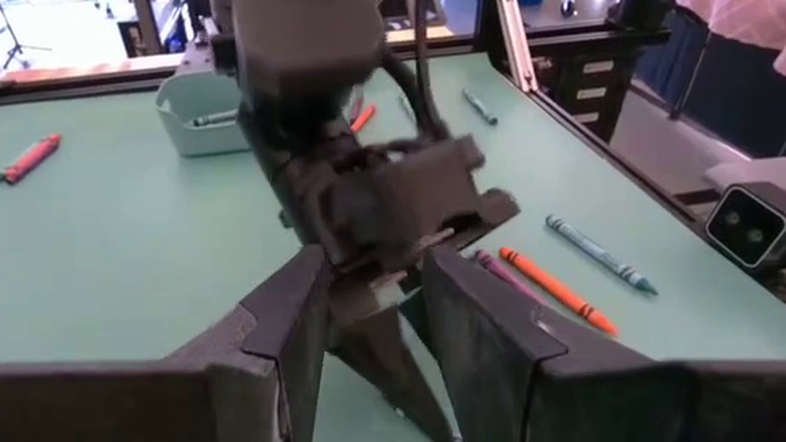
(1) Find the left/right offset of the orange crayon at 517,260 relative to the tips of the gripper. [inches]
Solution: right: 4.7
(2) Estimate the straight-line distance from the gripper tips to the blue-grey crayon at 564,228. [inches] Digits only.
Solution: 11.6
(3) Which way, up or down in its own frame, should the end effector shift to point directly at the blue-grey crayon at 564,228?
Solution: down
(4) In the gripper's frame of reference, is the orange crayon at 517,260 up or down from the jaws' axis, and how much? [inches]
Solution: down: 4.1
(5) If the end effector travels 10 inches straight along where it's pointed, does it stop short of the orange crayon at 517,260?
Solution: no
